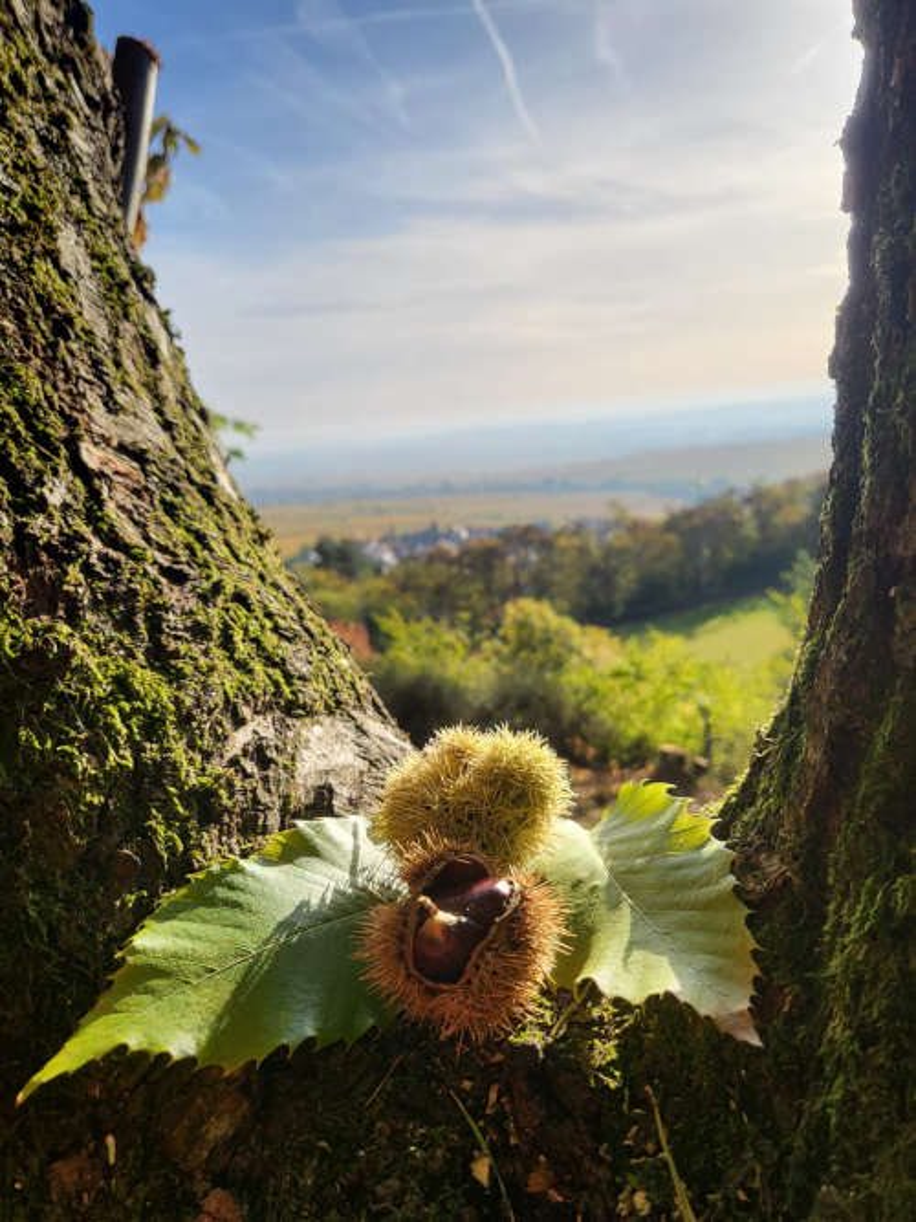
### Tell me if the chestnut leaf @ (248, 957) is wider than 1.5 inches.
yes

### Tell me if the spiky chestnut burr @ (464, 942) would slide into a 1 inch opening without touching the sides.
no

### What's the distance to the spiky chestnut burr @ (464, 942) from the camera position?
10.5 inches

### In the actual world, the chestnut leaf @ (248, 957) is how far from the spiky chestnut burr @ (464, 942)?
2.7 inches

